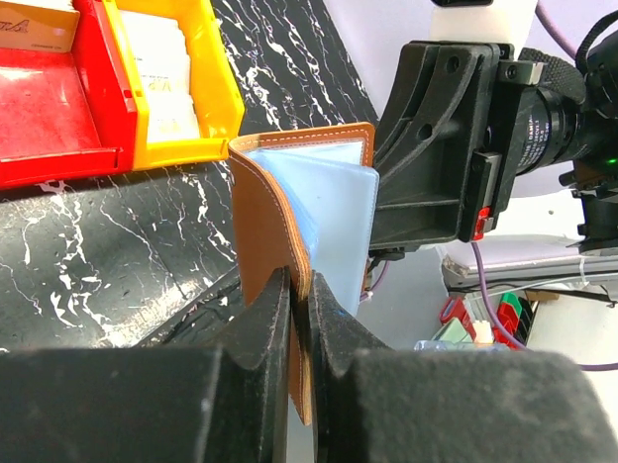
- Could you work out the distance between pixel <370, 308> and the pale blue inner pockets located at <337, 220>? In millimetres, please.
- 489 mm.
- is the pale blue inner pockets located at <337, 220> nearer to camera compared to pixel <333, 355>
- No.
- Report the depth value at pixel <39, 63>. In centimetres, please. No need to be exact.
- 36 cm.
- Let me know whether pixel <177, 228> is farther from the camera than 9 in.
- Yes.
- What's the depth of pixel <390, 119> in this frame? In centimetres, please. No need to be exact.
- 21 cm.
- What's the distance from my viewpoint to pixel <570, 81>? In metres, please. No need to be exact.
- 0.21 m.
